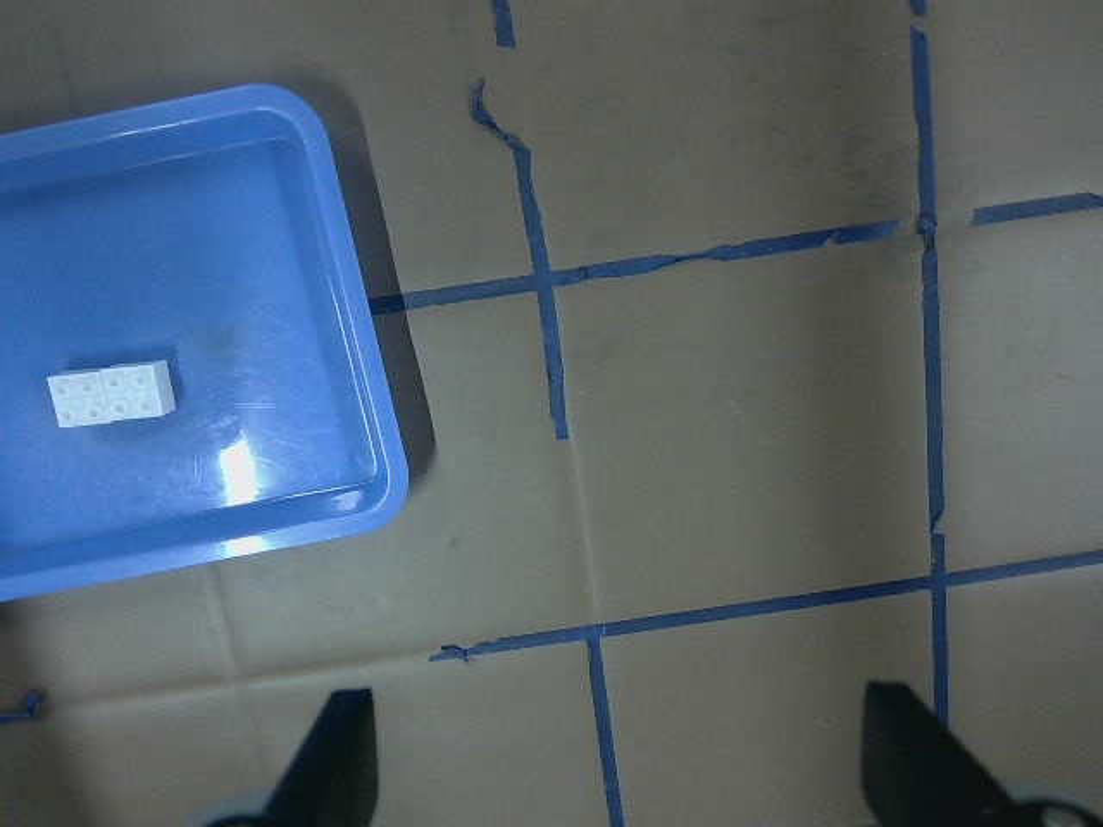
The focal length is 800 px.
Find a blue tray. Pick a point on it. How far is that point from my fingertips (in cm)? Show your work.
Where the fingertips would meet: at (613, 702), depth ≈ 16.0 cm
Blue tray: at (174, 231), depth ≈ 48.1 cm
Ahead = object depth − fingertip depth = 48.1 − 16.0 = 32.1 cm
Right of the fingertips ≈ -24.0 cm
Down from the fingertips ≈ -16.7 cm
Straight-line distance = √(ahead² + right² + down²) = √(32.1² + (-24.0)² + (-16.7)²) = 43.4 cm
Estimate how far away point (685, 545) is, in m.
0.535
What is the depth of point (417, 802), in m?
0.578
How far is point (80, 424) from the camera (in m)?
0.488
